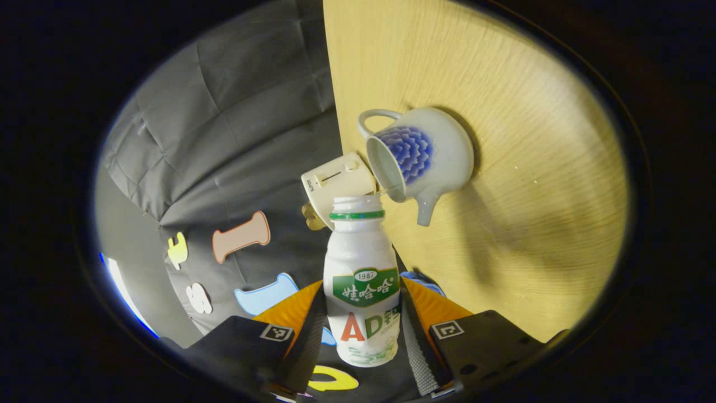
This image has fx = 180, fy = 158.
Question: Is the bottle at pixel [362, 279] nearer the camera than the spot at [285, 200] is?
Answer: Yes

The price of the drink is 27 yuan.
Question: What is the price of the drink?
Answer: The drink's price is 27 yuan.

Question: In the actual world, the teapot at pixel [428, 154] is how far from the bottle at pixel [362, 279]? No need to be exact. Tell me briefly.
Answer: 10 cm or so.

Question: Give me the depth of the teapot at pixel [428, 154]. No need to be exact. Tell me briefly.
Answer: Roughly 11 cm.

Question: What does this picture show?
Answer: It shows a gripper holding a white bottle near a pale, blue-patterned teapot on a light wood surface, with colourful flat shapes off to the left.

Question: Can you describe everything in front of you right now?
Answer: My gripper is holding a white bottle with a green and white label and red and green lettering. Beyond it, a pale teapot with a blue pattern is on a light wood surface, with a small cream-coloured object close by. On the left there is dark, creased material with several flat, colourful shapes in front of it.

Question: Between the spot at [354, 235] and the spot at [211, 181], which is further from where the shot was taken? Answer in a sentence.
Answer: It would be the spot at [211, 181].

